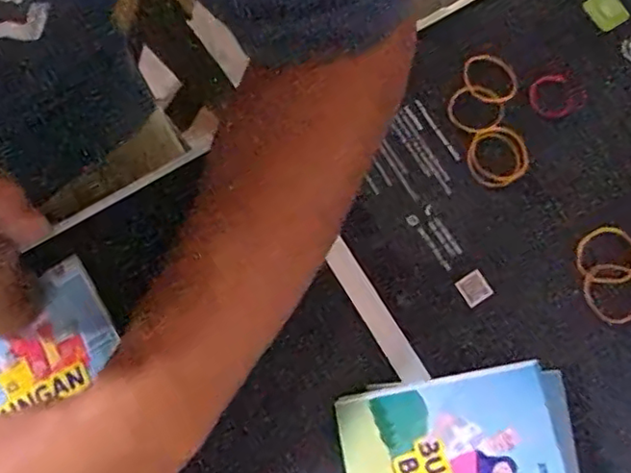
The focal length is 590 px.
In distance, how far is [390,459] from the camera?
316mm

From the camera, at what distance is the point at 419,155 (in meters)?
0.358

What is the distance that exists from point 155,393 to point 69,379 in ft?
0.232

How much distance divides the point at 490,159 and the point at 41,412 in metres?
0.272

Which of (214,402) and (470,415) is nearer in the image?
(214,402)

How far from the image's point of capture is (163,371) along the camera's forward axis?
0.282 metres

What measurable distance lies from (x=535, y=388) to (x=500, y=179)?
119 mm

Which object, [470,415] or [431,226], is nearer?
[470,415]

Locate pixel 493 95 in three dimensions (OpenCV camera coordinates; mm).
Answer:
(113, -90, 362)

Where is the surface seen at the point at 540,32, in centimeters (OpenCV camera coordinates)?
(14.9, -13.7, 37.5)

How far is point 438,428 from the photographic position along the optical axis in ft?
1.034

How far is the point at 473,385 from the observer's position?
0.316 m

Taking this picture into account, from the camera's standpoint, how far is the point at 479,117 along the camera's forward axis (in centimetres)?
36.0

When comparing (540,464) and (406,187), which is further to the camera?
(406,187)

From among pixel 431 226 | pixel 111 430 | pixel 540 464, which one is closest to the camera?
pixel 111 430

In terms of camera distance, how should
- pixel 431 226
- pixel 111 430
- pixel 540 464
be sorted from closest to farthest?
pixel 111 430
pixel 540 464
pixel 431 226

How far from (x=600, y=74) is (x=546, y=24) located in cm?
4.8

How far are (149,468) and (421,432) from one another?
0.134 meters

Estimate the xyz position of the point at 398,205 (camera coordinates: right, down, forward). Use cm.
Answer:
(5.0, -2.1, 35.0)

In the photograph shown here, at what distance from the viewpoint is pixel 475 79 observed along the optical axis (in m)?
0.366

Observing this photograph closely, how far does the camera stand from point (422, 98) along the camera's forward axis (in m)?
0.362

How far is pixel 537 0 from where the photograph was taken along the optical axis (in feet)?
1.230

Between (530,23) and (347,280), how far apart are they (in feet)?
0.686
